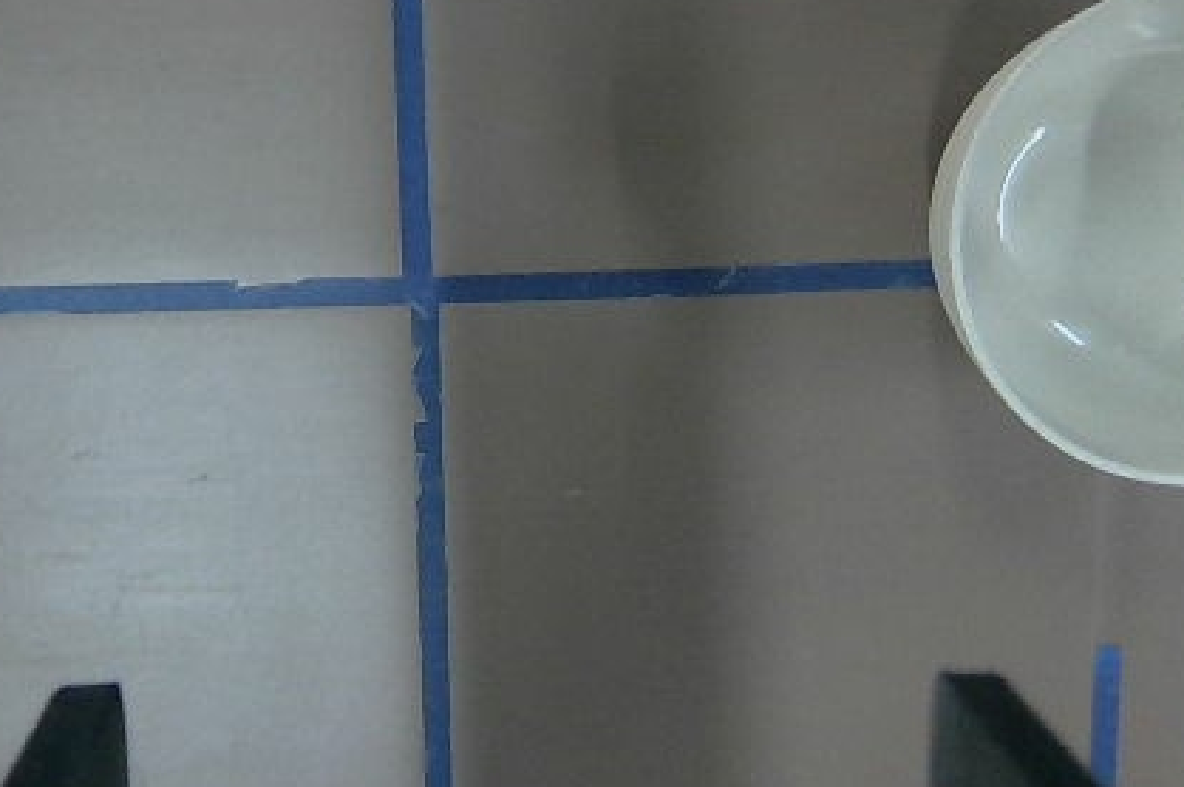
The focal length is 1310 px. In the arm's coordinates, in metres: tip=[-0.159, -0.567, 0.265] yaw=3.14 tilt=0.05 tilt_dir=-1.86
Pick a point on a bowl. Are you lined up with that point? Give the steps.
Bowl: at (1125, 188)
Where the gripper would land: (450, 346)
Error right in the image ~ 0.231 m
Error up in the image ~ 0.048 m
Image right, in the arm's axes = (cos(yaw), sin(yaw)) = (cos(3.14), sin(3.14)) = (-1.000, 0.002)
Image up, in the arm's axes = (-sin(yaw), cos(yaw)) = (-0.002, -1.000)
Move = error right * image right + error up * image up = 0.231 * (-1.000, 0.002) + 0.048 * (-0.002, -1.000) = (-0.231, -0.048) m
Target = tip + move = (-0.159, -0.567) + (-0.231, -0.048) = (-0.390, -0.615) m
Distance to move = sqrt((-0.231)**2 + (-0.048)**2) = 0.236 m
Lined up (within 0.02 m)? 0.236 >= 0.02, so no
